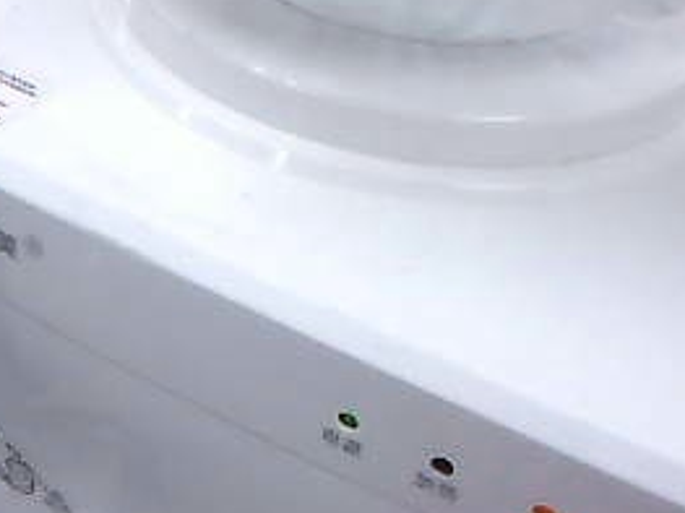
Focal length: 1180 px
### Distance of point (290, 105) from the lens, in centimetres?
About 32.2 centimeters

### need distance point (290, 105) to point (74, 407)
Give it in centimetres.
About 10.6 centimeters

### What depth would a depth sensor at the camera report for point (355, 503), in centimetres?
About 30.3 centimeters

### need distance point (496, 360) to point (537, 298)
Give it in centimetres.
About 2.5 centimeters

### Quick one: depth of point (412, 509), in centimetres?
About 29.5 centimeters

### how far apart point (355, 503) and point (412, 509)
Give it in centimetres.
About 1.6 centimeters

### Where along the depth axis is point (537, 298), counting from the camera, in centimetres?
About 29.4 centimeters

